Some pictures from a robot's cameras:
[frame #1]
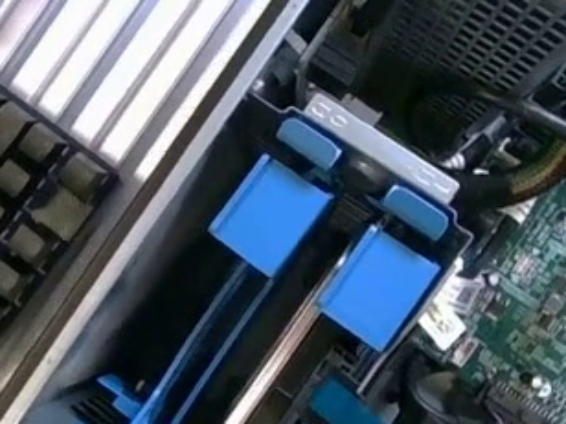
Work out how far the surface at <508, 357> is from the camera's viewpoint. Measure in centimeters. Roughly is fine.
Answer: 32 cm.
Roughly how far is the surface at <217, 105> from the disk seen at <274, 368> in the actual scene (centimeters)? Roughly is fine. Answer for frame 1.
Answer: 7 cm.
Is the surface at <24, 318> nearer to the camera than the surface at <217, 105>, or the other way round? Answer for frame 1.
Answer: The surface at <217, 105>.
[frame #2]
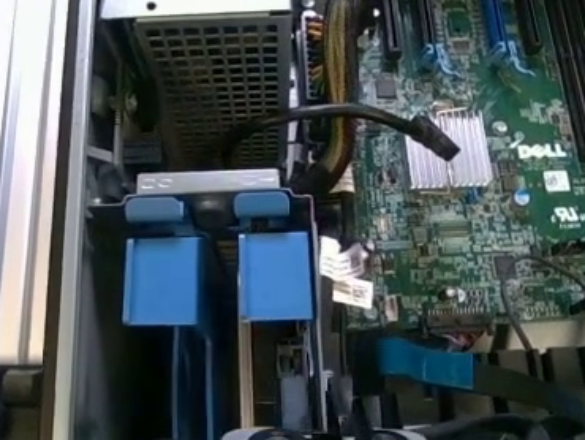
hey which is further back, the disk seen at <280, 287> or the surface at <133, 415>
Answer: The surface at <133, 415>.
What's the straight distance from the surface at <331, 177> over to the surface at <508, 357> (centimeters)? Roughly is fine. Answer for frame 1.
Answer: 15 cm.
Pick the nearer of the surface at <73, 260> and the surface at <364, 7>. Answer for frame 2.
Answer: The surface at <73, 260>.
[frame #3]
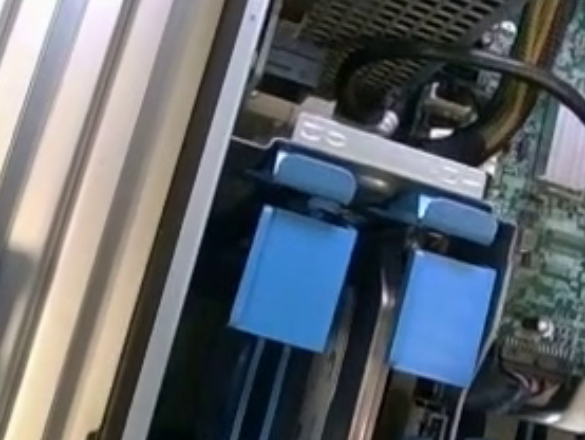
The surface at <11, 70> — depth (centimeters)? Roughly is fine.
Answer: 32 cm.
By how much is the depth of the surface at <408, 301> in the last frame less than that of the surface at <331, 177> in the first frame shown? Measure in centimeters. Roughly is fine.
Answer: 4 cm.
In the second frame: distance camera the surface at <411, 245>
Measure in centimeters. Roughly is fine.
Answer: 33 cm.
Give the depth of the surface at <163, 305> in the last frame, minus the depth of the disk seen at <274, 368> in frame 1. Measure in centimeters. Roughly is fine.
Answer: -4 cm.
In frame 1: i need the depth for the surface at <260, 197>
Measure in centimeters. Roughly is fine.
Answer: 19 cm.
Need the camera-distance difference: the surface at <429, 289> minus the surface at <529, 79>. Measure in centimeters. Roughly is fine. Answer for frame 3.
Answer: -7 cm.
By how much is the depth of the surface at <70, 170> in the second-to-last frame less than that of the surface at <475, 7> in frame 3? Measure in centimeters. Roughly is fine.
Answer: 4 cm.
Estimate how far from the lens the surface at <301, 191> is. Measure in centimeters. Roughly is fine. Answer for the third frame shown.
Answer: 18 cm.
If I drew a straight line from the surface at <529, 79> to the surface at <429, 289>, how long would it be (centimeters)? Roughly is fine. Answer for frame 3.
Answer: 10 cm.
